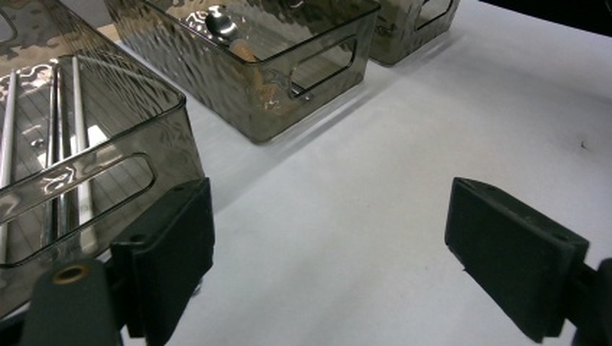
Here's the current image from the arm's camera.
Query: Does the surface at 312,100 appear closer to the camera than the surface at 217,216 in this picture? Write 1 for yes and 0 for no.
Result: 0
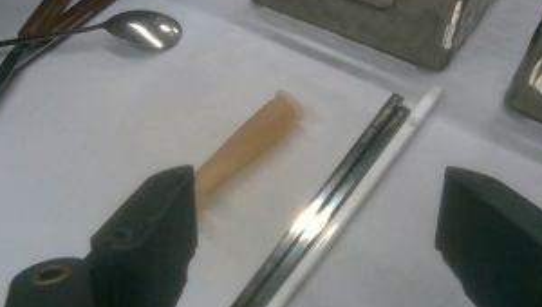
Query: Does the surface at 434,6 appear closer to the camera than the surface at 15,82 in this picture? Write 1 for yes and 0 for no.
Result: 1
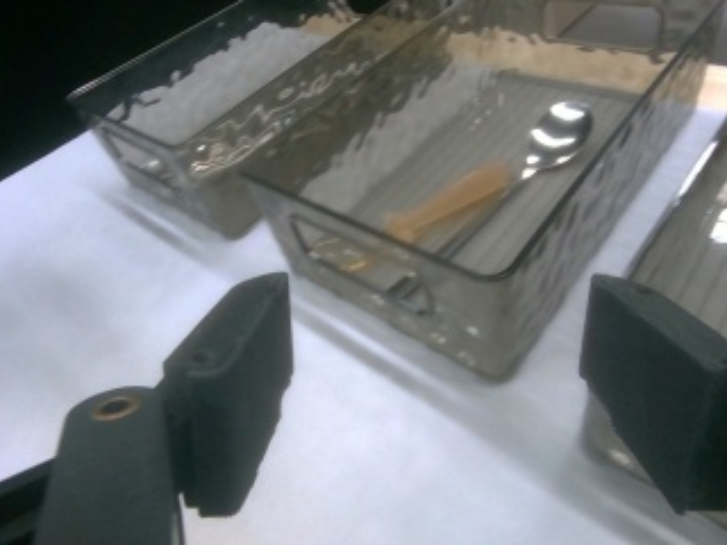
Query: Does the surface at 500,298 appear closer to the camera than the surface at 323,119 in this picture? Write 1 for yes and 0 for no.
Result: 1
